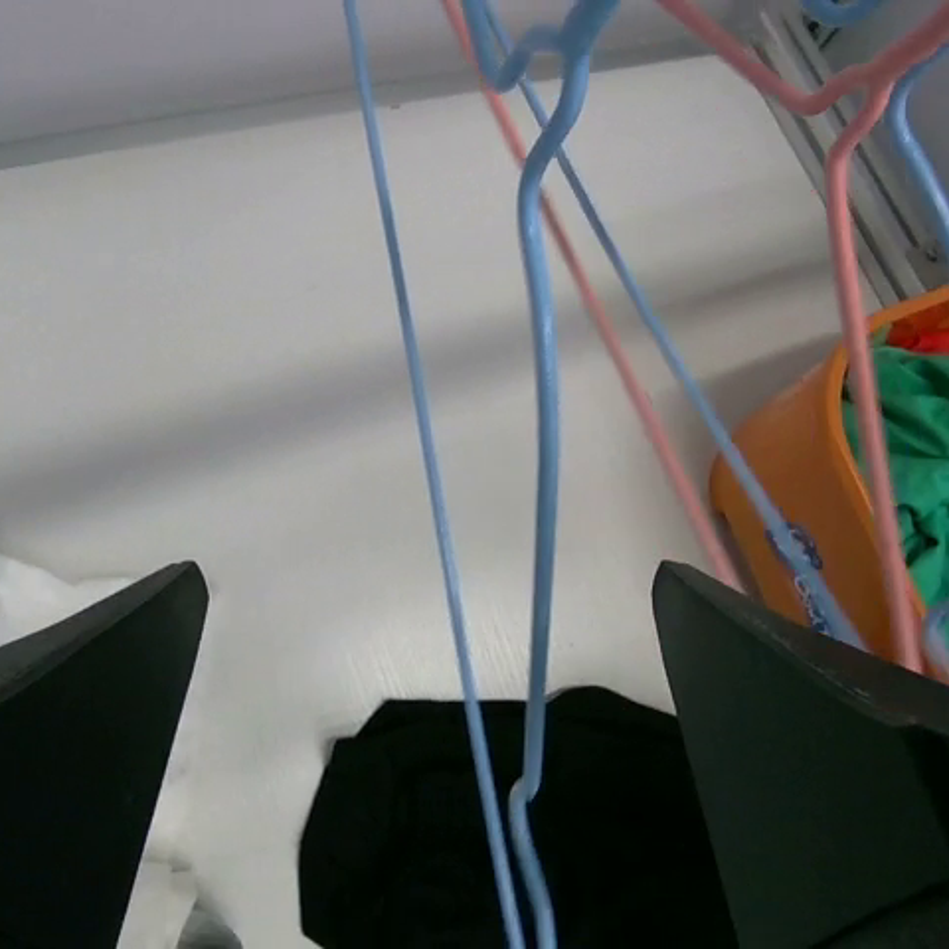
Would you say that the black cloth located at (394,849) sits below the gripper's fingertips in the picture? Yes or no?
Yes.
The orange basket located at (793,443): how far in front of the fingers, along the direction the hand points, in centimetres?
23.6
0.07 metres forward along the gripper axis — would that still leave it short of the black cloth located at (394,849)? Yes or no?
No.
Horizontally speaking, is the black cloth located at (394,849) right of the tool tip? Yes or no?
No.
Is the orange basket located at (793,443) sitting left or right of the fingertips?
right
